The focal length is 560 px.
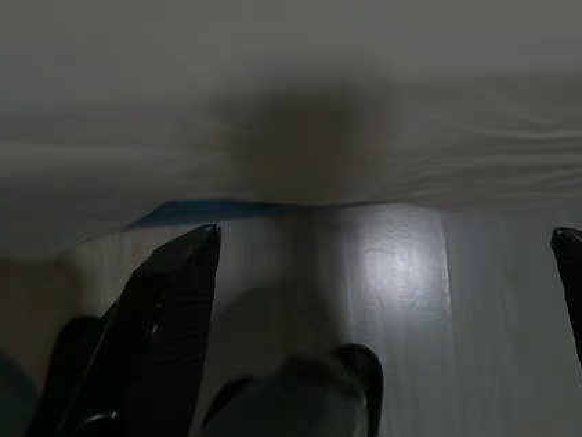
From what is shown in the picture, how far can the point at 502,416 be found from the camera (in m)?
0.569

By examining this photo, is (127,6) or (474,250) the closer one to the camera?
(127,6)

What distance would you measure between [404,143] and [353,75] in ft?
0.148

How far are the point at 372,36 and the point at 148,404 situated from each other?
5.29 inches

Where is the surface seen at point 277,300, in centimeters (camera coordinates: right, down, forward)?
(-1.4, 8.6, 60.3)

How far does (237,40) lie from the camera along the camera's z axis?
0.574ft

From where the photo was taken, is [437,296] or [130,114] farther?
[437,296]

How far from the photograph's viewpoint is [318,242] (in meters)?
0.600

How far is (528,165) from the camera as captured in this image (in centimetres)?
25.5

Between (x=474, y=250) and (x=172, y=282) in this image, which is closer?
(x=172, y=282)

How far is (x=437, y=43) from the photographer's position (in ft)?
0.567

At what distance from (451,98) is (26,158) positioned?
155 mm

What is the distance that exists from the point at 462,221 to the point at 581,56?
42.3 centimetres

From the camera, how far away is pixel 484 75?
0.597 feet

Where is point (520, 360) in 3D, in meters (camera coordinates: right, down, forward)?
(0.237, 0.146, 0.570)

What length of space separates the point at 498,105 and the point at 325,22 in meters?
0.071

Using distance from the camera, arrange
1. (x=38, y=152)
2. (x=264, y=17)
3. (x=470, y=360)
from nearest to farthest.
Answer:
(x=264, y=17) < (x=38, y=152) < (x=470, y=360)

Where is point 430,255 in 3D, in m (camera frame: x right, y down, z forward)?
(0.149, 0.038, 0.590)

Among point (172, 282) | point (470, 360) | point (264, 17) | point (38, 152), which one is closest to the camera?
point (172, 282)

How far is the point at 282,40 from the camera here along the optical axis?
0.572 ft

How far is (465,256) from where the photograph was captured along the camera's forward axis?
0.584m

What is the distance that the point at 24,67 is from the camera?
17.8 centimetres

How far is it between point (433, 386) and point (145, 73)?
0.493m
